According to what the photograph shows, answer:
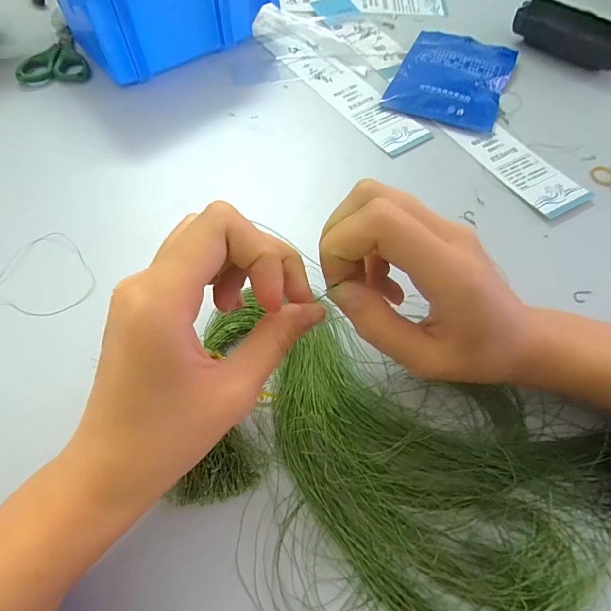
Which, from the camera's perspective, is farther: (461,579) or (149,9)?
(149,9)

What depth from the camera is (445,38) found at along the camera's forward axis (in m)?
0.38

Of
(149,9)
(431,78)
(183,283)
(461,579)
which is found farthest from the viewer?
(431,78)

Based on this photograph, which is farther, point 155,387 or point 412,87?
point 412,87

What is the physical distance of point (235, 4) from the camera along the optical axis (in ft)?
1.14

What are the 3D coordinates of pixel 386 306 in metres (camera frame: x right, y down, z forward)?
(0.035, 0.000, 0.163)

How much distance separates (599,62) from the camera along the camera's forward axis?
358 mm

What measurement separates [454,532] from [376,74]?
14.76 inches

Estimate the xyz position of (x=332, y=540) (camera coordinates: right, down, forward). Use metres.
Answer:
(0.013, 0.110, 0.180)

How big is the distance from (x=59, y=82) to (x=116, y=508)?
385 mm

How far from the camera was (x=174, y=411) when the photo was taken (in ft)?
0.43

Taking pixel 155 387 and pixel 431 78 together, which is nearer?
pixel 155 387

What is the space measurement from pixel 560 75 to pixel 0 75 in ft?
1.75

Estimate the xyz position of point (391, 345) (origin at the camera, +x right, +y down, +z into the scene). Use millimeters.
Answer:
(37, 17, 164)

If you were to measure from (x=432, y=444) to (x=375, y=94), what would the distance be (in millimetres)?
302

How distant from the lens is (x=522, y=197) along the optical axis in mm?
286

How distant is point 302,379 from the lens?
8.43 inches

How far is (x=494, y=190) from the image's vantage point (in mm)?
291

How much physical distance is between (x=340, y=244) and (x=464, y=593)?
6.43 inches

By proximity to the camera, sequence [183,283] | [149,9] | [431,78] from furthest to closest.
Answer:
[431,78] → [149,9] → [183,283]

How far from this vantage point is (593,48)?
0.36 m

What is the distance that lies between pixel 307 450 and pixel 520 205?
23.4cm

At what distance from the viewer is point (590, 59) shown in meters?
0.36
